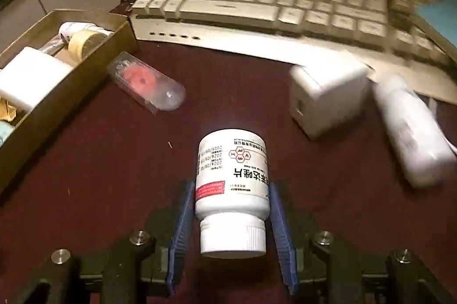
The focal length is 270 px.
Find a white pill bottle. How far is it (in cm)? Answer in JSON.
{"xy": [231, 166], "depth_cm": 11.3}
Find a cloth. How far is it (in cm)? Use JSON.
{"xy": [116, 162], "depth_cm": 18.5}
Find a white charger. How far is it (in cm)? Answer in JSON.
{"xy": [328, 91], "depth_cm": 15.1}
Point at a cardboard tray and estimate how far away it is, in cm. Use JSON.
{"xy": [60, 97], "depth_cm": 20.7}
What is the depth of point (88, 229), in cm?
15.2
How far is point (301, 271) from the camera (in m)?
0.07
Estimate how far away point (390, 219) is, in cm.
13.0
